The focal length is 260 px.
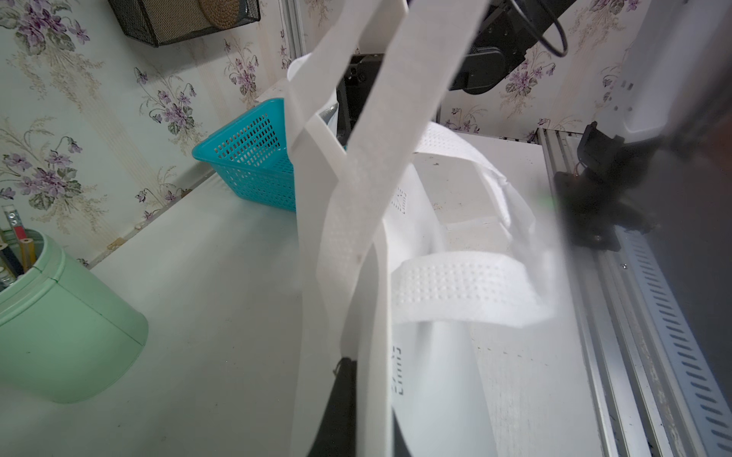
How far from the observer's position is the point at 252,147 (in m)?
0.57

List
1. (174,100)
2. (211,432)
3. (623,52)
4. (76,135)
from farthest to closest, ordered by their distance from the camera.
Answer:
(623,52) → (174,100) → (76,135) → (211,432)

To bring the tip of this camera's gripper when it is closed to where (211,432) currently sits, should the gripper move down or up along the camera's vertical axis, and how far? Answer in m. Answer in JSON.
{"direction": "down", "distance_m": 0.151}

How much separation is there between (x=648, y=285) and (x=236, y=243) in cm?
64.6

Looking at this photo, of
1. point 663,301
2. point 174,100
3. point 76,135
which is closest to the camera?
point 663,301

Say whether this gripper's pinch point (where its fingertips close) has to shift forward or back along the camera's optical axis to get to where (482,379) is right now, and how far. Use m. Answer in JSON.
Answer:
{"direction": "forward", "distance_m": 0.202}

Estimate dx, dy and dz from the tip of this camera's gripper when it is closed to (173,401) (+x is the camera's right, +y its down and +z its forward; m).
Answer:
(-0.209, 0.133, 0.190)

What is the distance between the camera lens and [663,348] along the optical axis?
12.66 inches

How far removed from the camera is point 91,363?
272mm

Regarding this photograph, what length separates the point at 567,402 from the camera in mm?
284

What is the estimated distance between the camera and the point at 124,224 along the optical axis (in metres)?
0.48

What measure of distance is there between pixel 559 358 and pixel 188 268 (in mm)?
534

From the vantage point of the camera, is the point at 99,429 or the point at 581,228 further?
the point at 581,228

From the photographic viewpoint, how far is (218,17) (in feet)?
1.56

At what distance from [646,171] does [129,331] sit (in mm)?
729

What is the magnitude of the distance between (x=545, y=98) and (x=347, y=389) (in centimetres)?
85.7

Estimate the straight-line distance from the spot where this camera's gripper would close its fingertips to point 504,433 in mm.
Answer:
272

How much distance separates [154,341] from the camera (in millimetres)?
330

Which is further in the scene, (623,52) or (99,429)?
(623,52)

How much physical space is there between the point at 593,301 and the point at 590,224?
0.15m

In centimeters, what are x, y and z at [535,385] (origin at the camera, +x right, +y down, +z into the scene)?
(20.0, 17.3, 29.5)

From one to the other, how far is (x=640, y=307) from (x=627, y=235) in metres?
0.14

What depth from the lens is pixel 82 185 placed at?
41.6 centimetres

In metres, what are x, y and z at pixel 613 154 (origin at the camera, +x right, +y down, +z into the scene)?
(0.379, -0.100, 0.384)

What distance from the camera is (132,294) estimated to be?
0.38 m

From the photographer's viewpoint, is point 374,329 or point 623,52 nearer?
point 374,329

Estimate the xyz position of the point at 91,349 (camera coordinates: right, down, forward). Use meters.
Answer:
(-0.283, 0.122, 0.268)
